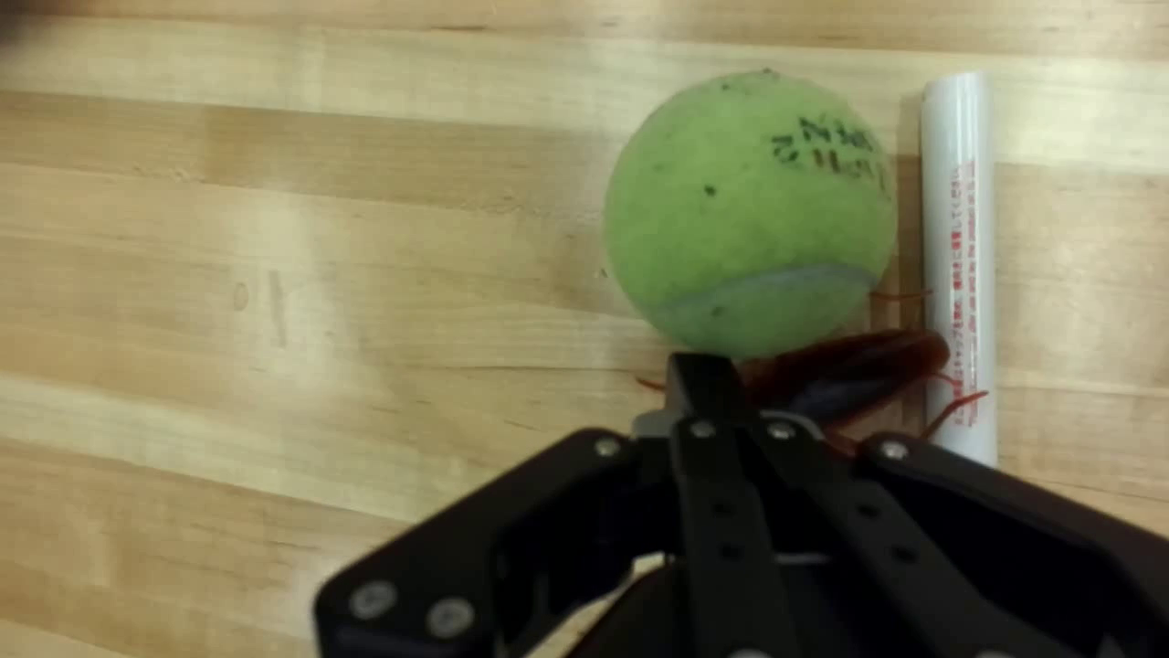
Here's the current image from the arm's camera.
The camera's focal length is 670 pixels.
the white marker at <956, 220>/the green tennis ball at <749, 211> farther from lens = white marker
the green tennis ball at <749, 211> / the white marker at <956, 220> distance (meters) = 0.069
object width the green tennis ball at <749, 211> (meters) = 0.060
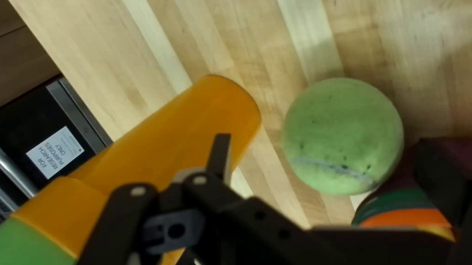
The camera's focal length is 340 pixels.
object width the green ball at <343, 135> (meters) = 0.060
